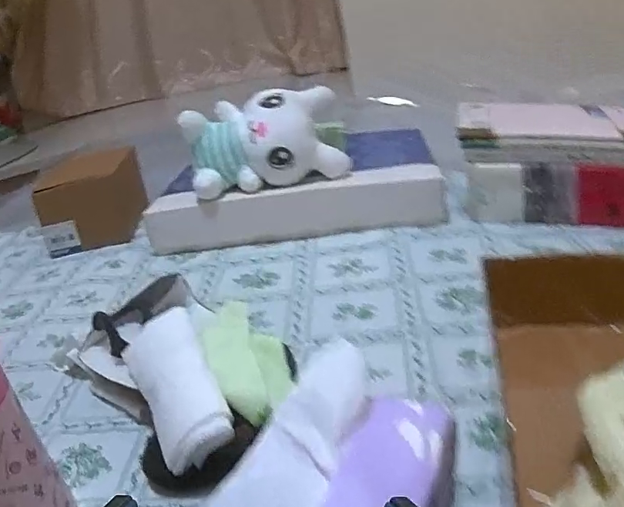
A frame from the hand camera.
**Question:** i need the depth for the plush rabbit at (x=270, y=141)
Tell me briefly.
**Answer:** The plush rabbit at (x=270, y=141) sits 65.2 cm from the camera.

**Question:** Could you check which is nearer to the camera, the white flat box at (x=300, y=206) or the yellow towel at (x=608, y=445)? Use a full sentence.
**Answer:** Between the white flat box at (x=300, y=206) and the yellow towel at (x=608, y=445), the one that comes first in depth is the yellow towel.

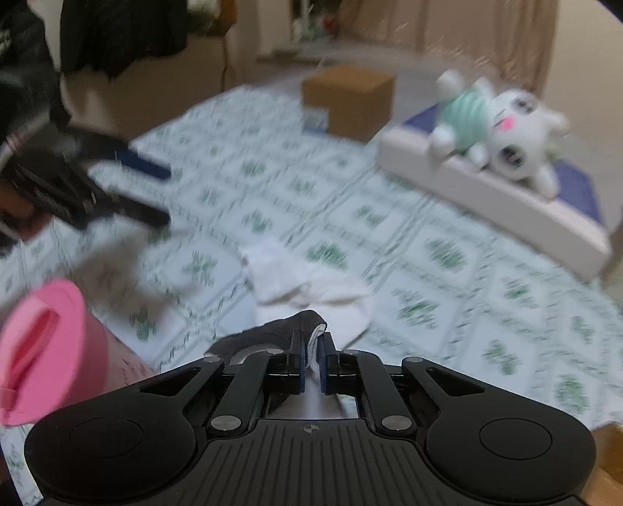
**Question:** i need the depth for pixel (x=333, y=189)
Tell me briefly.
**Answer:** Pixel (x=333, y=189) sits 36.8 cm from the camera.

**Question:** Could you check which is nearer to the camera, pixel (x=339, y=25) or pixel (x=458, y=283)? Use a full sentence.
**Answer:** Between pixel (x=339, y=25) and pixel (x=458, y=283), the one that comes first in depth is pixel (x=458, y=283).

